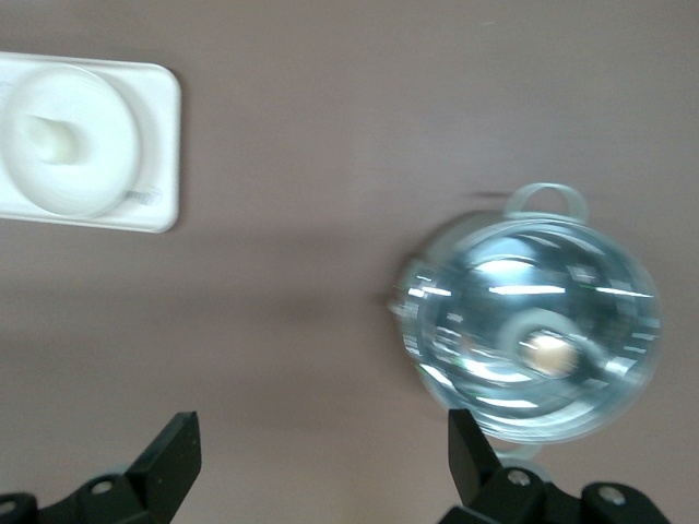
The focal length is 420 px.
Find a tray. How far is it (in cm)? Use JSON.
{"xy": [158, 153], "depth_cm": 56.5}
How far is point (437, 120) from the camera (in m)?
0.530
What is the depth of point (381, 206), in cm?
55.4
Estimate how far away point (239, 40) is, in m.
0.537
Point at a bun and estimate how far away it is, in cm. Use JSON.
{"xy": [54, 140], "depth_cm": 55.0}
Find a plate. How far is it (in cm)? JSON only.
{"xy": [107, 168], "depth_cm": 57.3}
